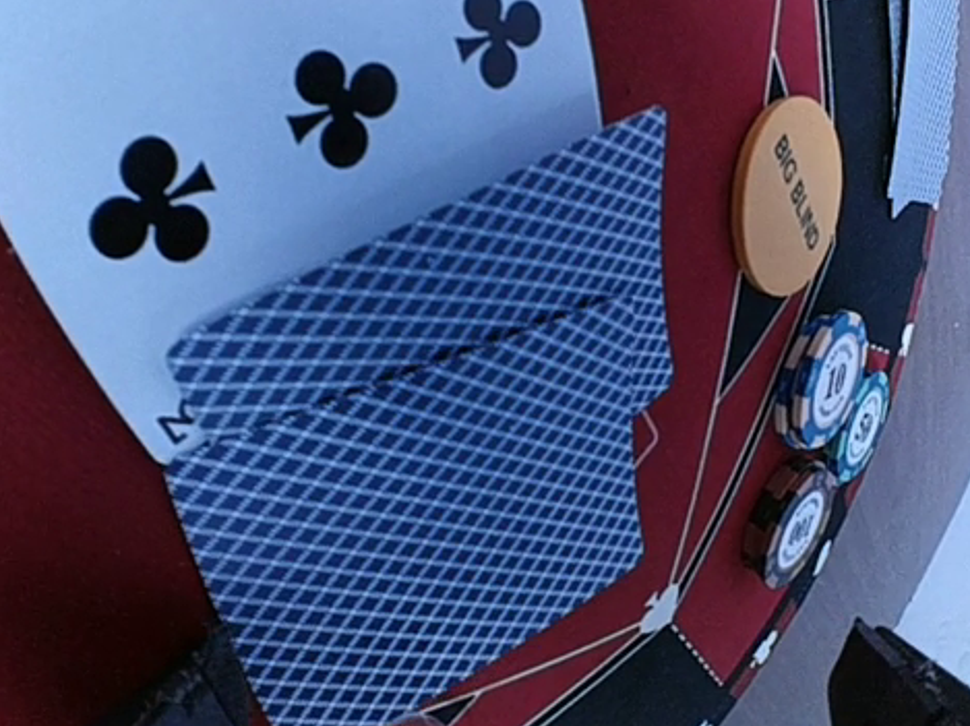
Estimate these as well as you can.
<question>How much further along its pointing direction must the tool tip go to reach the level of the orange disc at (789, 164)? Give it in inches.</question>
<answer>Roughly 3.6 inches.</answer>
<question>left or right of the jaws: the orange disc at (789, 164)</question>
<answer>From what I can see, right.</answer>
